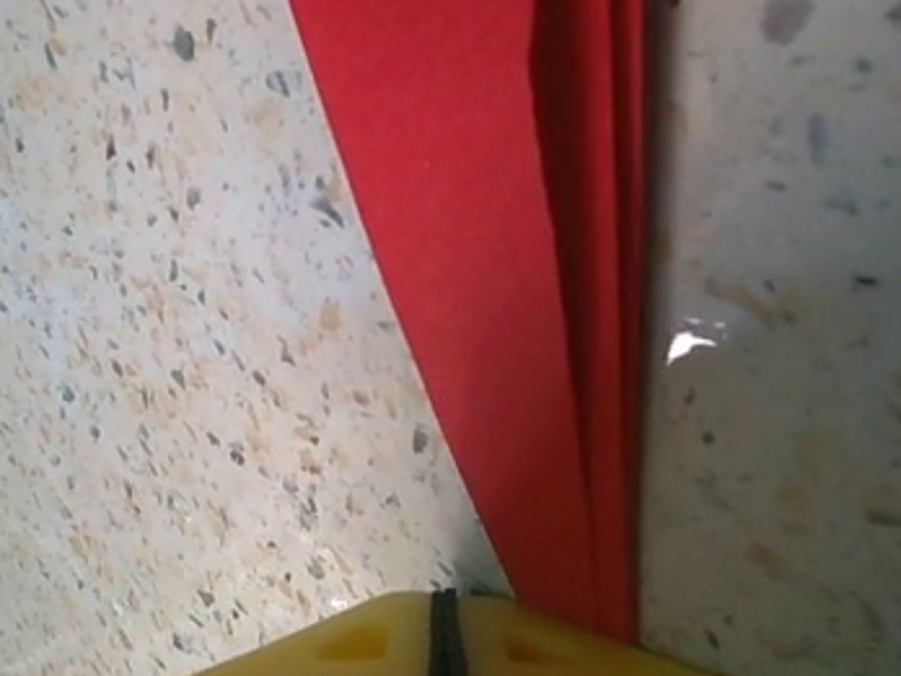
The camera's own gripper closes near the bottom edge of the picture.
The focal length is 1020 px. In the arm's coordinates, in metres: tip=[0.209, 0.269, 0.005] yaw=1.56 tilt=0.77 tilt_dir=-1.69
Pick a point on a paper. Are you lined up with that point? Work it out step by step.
Paper: at (433, 27)
Where the gripper would land if lowered straight down: (467, 633)
Error right in the picture ≈ 0.000 m
Error up in the picture ≈ 0.056 m
Picture right, in the arm's axes = (cos(yaw), sin(yaw)) = (cos(1.56), sin(1.56)) = (0.011, 1.000)
Picture up, in the arm's axes = (-sin(yaw), cos(yaw)) = (-1.000, 0.011)
Move = error right · picture right + error up · picture up = 0.000 · (0.011, 1.000) + 0.056 · (-1.000, 0.011) = (-0.056, 0.001) m
Target = tip + move = (0.209, 0.269) + (-0.056, 0.001) = (0.153, 0.270) m
Distance to move = √((-0.056)² + 0.001²) = 0.056 m
Lined up (within 0.02 m)? 0.056 ≥ 0.02, so no
